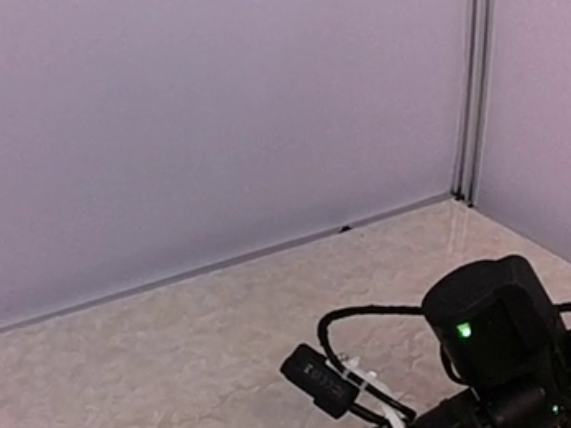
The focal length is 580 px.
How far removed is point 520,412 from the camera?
322 mm

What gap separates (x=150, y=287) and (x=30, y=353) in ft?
0.60

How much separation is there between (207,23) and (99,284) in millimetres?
340

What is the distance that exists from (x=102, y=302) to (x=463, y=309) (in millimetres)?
486

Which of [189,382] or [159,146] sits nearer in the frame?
[189,382]

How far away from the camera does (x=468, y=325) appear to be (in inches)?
12.86

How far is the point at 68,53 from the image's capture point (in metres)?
0.57

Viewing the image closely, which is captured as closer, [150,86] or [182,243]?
[150,86]

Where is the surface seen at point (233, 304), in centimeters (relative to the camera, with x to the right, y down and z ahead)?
(-5.9, 10.3, 65.7)

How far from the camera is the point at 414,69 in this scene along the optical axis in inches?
32.36

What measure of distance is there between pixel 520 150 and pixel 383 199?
0.23 m

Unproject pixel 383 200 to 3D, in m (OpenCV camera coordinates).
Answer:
(0.150, -0.021, 0.887)

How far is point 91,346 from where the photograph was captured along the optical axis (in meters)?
0.58

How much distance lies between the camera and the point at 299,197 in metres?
0.80

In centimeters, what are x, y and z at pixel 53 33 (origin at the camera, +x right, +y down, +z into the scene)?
(-24.0, -19.0, 55.1)

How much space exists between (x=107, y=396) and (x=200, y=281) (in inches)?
8.43

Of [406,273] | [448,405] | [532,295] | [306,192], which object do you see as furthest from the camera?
[306,192]

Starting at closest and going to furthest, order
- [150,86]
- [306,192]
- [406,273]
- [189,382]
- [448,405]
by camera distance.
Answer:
[448,405]
[189,382]
[150,86]
[406,273]
[306,192]

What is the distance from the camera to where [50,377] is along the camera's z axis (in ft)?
1.76

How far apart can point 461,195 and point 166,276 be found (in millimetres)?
523

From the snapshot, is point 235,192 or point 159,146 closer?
point 159,146

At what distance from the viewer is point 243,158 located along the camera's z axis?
730mm

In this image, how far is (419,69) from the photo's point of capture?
0.83 meters
